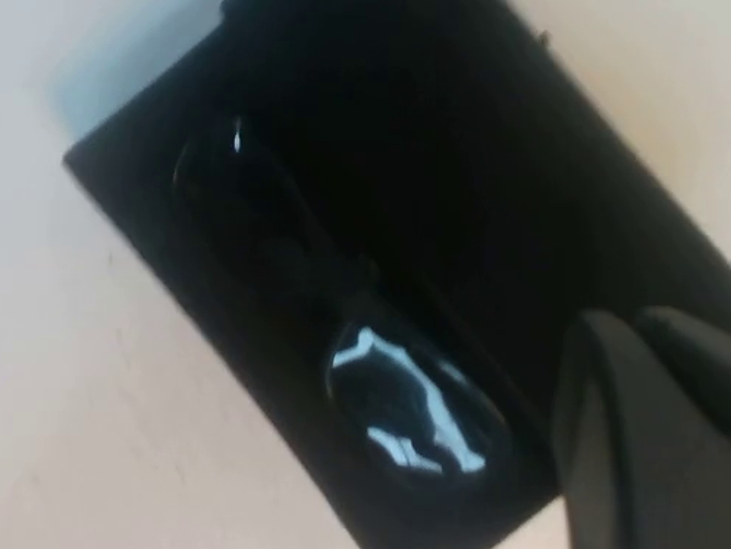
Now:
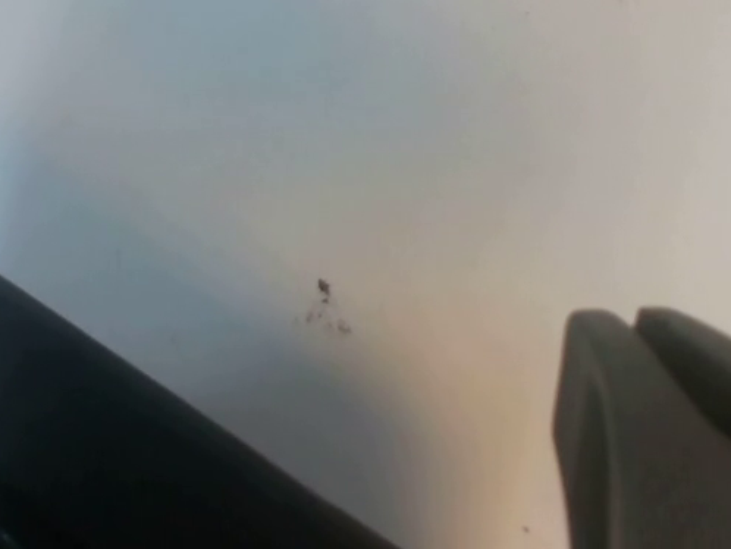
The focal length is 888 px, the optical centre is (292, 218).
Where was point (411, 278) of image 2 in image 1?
[626, 72]
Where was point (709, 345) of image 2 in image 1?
on the gripper
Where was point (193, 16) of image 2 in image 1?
out of view
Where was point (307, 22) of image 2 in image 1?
out of view
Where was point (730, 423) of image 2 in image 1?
on the gripper
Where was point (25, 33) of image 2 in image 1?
out of view
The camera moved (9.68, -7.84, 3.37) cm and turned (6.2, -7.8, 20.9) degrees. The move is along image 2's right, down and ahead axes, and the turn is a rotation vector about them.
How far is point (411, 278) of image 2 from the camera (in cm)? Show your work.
Same point in image 1: (626, 72)
Lens distortion: small
Without the rotation = (626, 72) rotated by (-6.2, 7.8, -20.9) degrees = (700, 26)
Disparity in x = 700 - 411 = 289 px
Pixels from centre = 700 - 292 = 408 px
Depth = (focal length * move right - pixels from centre * move ahead) / disparity = (888 * 9.68 - 408 * 3.37) / 289 = (8595.84 - 1374.96) / 289 = 7220.88 / 289 = 25.0 cm
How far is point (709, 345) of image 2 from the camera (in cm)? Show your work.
Same point in image 1: it moves with the camera, so can't triangulate
Depth: about 10.5 cm
